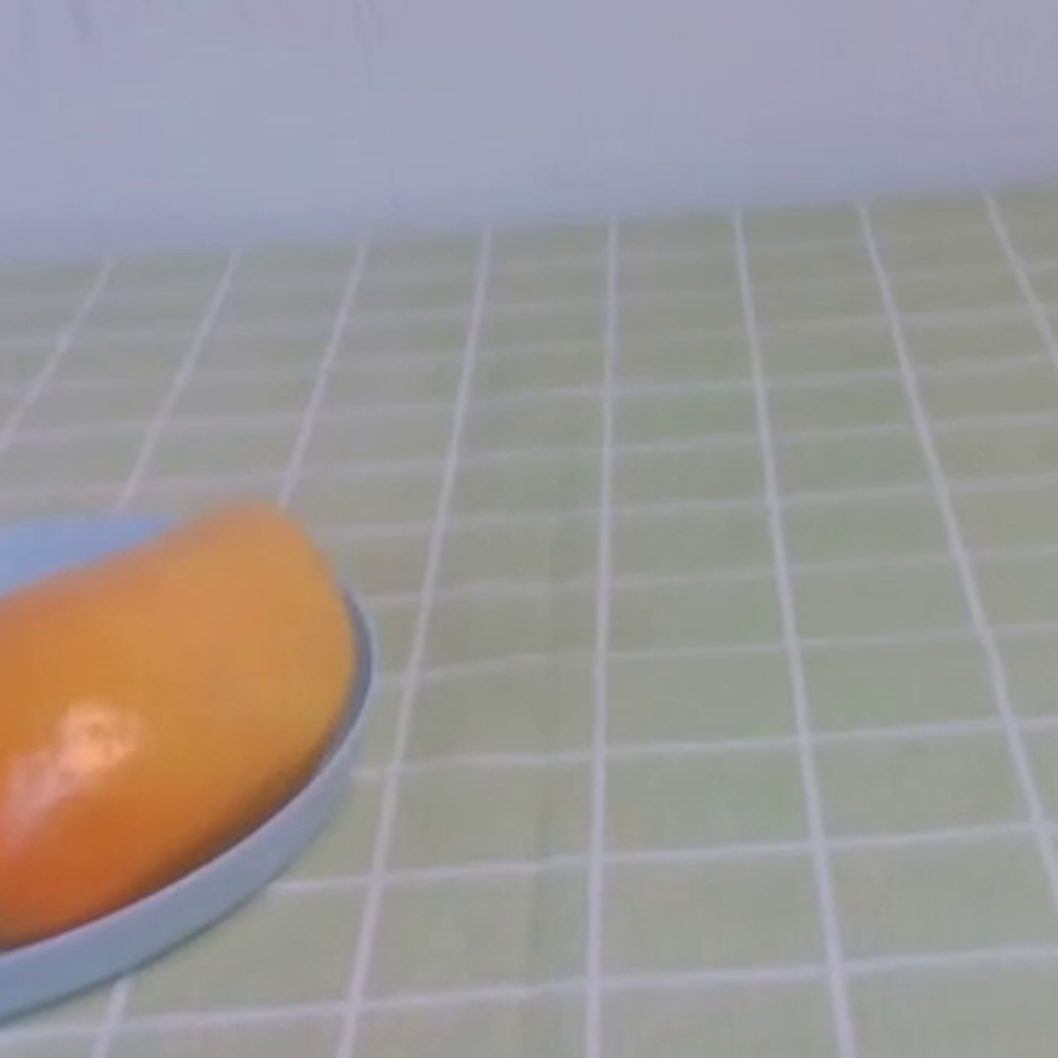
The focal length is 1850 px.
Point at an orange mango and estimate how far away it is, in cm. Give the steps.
Pixel: (121, 722)
Edges: (46, 580), (190, 868)
Span in the image = sqrt((190 - 46)^2 + (868 - 580)^2) = 322 px
True span: about 7.1 cm
Depth = focal length * true span / span in the image = 1850 * 7.1 / 322 = 40.8 cm
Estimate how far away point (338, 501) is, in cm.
55.8
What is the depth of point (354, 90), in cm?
71.3
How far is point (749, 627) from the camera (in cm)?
48.6
